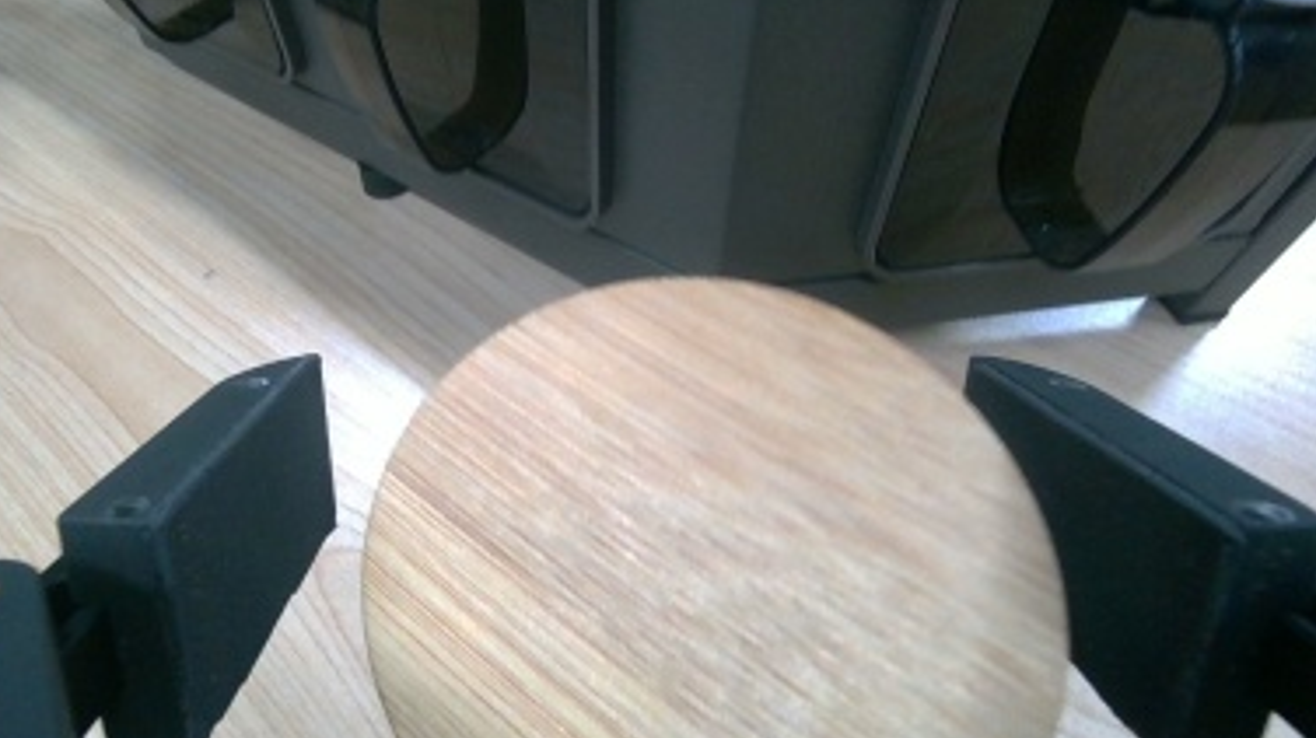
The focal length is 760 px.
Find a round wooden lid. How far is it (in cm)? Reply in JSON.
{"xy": [712, 529], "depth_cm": 7.8}
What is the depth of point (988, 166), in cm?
14.6
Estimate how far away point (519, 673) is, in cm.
7.2
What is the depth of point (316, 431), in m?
0.091
